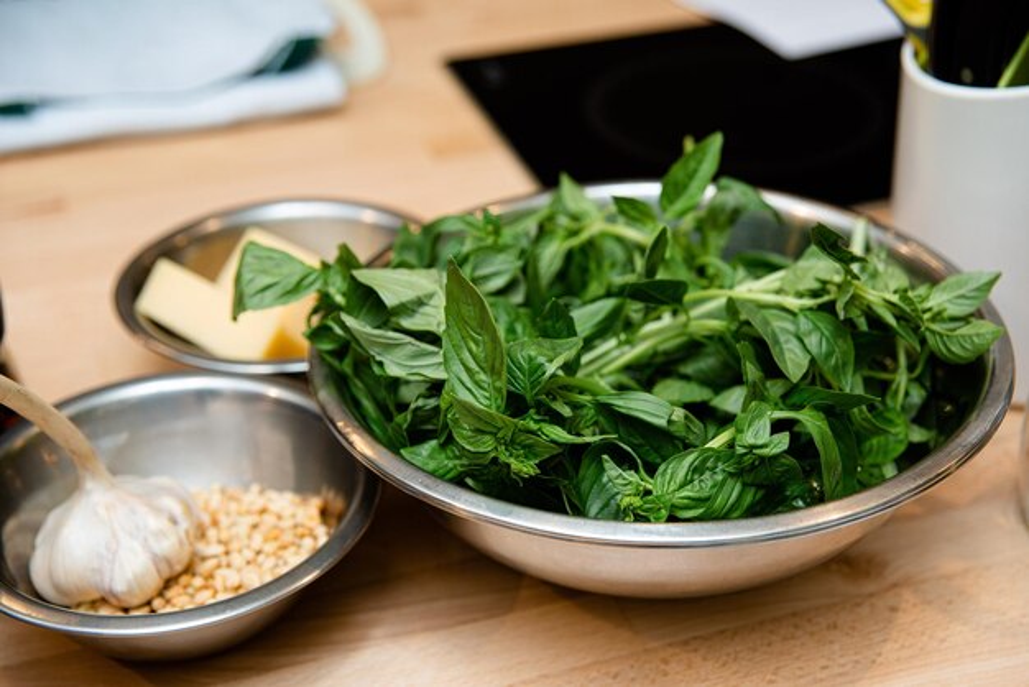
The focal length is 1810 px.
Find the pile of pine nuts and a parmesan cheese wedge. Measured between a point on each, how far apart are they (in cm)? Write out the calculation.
Pile of pine nuts: pixel (239, 544), depth ≈ 69.8 cm
Parmesan cheese wedge: pixel (214, 308), depth ≈ 80.8 cm
Difference in the image plane ≈ 9.8 cm
Depth difference = 80.8 - 69.8 = 11.0 cm
Straight-line distance = √(difference in the image plane² + depth difference²) = √(9.8² + 11.0²) = 14.7 cm
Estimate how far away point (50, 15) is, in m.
1.095
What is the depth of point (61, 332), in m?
0.859
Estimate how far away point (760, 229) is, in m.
0.776
